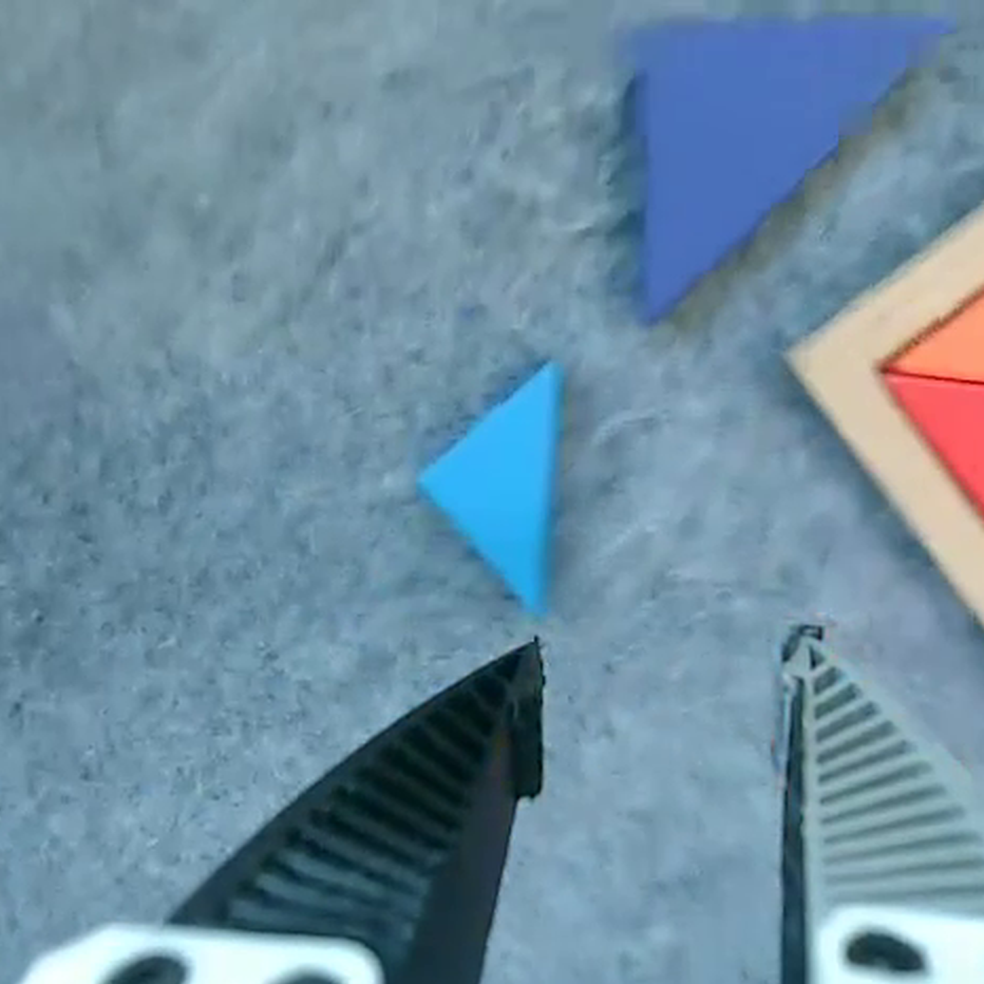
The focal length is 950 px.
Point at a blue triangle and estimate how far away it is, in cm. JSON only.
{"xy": [490, 484], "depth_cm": 17.0}
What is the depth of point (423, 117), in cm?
16.3
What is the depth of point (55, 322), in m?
0.18
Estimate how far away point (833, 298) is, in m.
0.16
